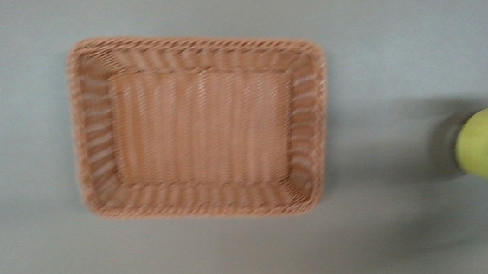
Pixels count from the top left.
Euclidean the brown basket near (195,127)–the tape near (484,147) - 425 millimetres
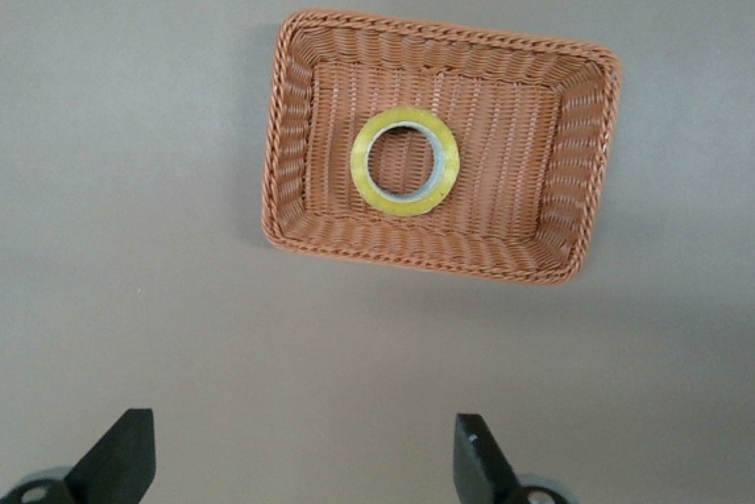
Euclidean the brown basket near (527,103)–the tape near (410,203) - 171 millimetres
